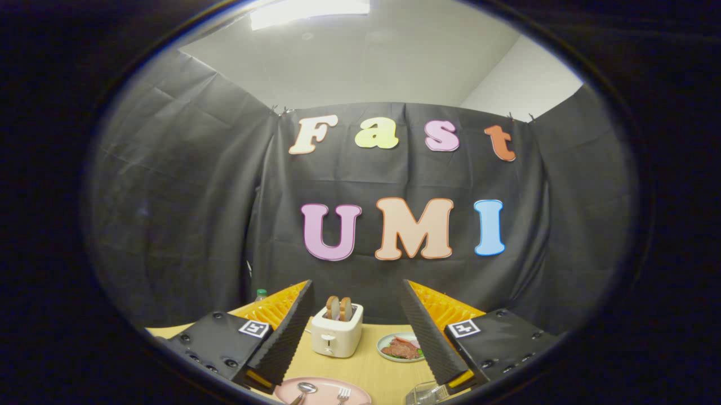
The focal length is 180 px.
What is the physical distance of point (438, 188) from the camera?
834 mm

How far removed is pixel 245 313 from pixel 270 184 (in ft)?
3.35

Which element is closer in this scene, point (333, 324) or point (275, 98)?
point (333, 324)

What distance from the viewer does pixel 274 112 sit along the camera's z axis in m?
1.13

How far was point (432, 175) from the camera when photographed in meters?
0.86

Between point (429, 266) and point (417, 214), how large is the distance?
0.28 metres

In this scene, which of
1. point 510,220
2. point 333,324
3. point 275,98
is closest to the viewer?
point 333,324

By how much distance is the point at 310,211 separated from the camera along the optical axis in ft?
2.95

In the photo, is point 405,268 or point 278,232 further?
point 278,232

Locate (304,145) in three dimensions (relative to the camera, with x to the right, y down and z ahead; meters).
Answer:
(-0.370, -0.456, 1.035)

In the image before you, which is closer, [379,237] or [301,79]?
[379,237]

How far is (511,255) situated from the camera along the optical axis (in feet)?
2.18

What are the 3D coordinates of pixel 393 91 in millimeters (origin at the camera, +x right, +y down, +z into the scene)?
(408, -1907, 2056)

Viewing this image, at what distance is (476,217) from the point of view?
76.5 cm

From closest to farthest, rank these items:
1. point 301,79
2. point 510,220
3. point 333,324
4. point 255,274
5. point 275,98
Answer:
point 333,324 → point 510,220 → point 255,274 → point 301,79 → point 275,98

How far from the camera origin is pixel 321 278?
807 mm

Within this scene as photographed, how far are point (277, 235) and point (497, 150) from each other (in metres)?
1.34

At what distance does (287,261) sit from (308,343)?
19.41 inches

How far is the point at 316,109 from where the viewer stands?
1146 millimetres

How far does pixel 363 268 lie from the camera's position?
799 mm

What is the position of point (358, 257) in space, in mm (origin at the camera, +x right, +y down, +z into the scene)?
(-27, 249, 815)

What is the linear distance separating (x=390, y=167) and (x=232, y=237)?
92.0cm

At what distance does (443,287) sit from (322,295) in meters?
0.57
